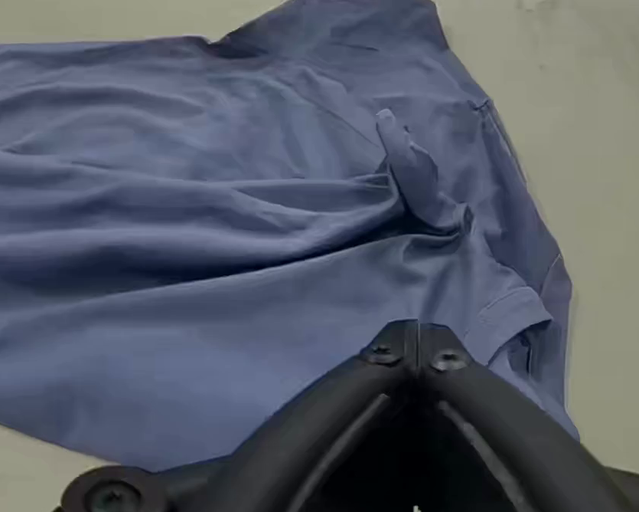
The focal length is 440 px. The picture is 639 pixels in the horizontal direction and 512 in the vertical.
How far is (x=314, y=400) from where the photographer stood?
8.6 cm

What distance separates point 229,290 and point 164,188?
7.8 centimetres

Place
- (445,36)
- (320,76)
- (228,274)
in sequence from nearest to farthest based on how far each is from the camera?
(228,274) < (320,76) < (445,36)

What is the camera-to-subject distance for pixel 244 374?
174mm

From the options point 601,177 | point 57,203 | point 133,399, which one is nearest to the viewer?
point 133,399

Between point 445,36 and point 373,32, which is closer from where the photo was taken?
point 373,32

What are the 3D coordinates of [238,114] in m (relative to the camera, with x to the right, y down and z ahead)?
(-0.057, -0.092, 0.284)

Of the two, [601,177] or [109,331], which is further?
[601,177]

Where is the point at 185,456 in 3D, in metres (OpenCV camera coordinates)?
(-0.053, 0.078, 0.158)

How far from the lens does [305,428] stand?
0.259 feet

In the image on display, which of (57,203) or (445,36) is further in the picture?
(445,36)

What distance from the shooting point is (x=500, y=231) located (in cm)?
23.1

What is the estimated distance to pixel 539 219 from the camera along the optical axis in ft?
0.754

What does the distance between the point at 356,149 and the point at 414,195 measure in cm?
6.6

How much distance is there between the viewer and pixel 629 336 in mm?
193

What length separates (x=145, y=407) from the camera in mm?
166

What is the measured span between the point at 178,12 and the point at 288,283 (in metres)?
0.344

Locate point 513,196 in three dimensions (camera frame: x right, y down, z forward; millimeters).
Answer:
(114, -32, 240)

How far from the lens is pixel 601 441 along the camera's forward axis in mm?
166

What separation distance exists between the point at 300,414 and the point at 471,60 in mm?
355

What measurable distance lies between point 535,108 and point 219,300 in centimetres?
27.8

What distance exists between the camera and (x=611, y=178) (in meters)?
0.257
